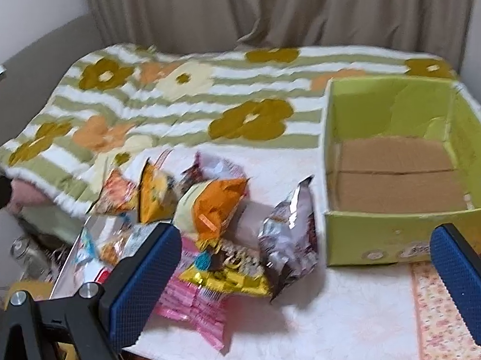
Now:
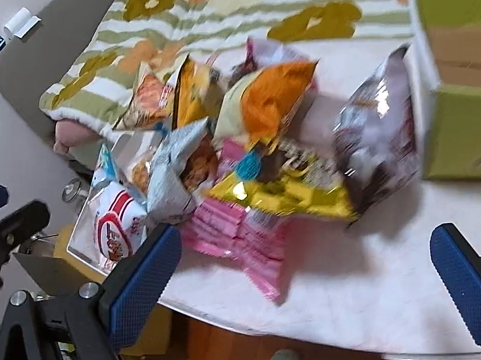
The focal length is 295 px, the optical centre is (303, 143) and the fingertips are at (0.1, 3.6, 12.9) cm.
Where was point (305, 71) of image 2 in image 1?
[240, 185]
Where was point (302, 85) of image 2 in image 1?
[237, 197]
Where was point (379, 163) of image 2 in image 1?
[286, 262]
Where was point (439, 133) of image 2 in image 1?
[332, 239]
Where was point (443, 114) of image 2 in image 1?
[333, 228]
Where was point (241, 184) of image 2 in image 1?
[199, 273]
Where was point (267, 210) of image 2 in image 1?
[214, 289]
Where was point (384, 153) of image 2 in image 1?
[289, 256]
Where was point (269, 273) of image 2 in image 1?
[216, 331]
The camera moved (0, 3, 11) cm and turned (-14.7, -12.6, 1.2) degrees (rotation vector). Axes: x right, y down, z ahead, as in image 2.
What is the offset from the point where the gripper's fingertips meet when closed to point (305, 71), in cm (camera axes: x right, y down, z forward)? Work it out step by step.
Same point in image 1: (240, 185)
Lens distortion: too large to triangulate
Estimated depth ≈ 30.7 cm
Right of the camera = (x − centre x) × depth ÷ focal length = (305 − 303) × 30.7 ÷ 295 = 0.2 cm
Down from the camera = (y − centre y) × depth ÷ focal length = (71 − 143) × 30.7 ÷ 295 = -7.5 cm
From the fingertips = (right, down, depth) − fingertips = (0.2, -7.5, 30.7) − (0.1, 3.6, 12.9) = (0.1, -11.1, 17.8) cm
Would closing now pinch that exact spot? no
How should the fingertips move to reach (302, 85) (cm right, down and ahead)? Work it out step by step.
Same point in image 1: (237, 197)
Lens distortion: small
Without the rotation = (237, 197) rotated by (14.7, 12.6, -1.2) degrees = (304, 121)
Disparity in y = 121 − 85 = 36 px
Pixels from centre = 121 − 143 = -22 px
Depth = (focal length × move down − pixels from centre × move ahead) ÷ disparity = (295 × 3 − (-22) × 11) ÷ 36 = (885 − (-242)) ÷ 36 = 1127 ÷ 36 = 31.3 cm
Right of the camera = (x − centre x) × depth ÷ focal length = (302 − 303) × 31.3 ÷ 295 = -0.1 cm
Down from the camera = (y − centre y) × depth ÷ focal length = (85 − 143) × 31.3 ÷ 295 = -6.2 cm
From the fingertips = (right, down, depth) − fingertips = (-0.1, -6.2, 31.3) − (0.1, 3.6, 12.9) = (-0.2, -9.8, 18.4) cm
Would closing now pinch that exact spot? no
